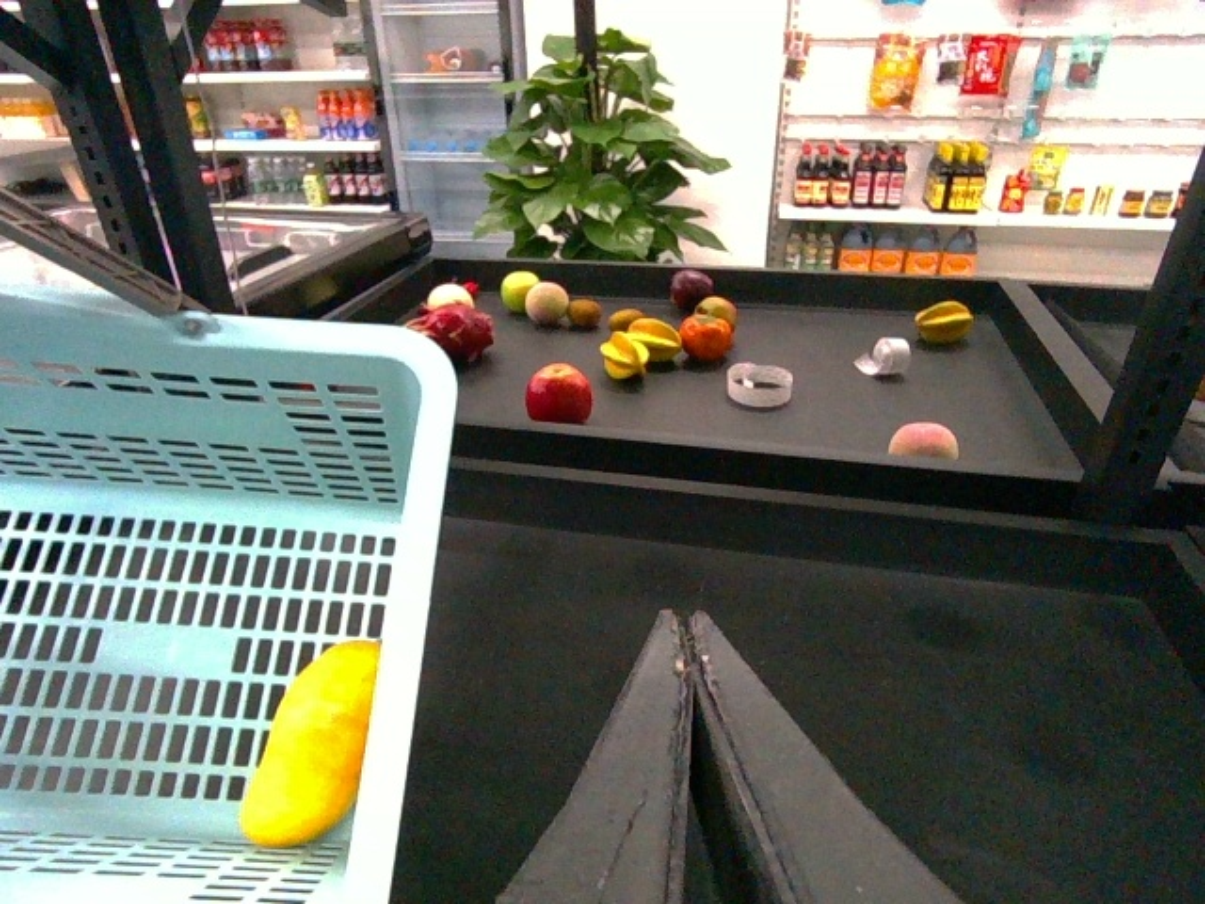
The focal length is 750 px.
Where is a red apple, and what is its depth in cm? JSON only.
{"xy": [562, 392], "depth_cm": 103.1}
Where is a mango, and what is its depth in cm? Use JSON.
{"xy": [311, 742], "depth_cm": 43.0}
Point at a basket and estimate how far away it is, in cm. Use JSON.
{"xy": [187, 356], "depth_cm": 37.3}
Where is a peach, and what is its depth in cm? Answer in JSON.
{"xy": [921, 441], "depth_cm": 90.3}
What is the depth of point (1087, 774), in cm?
56.7
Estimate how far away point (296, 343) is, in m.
0.367
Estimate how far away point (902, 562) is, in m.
0.762
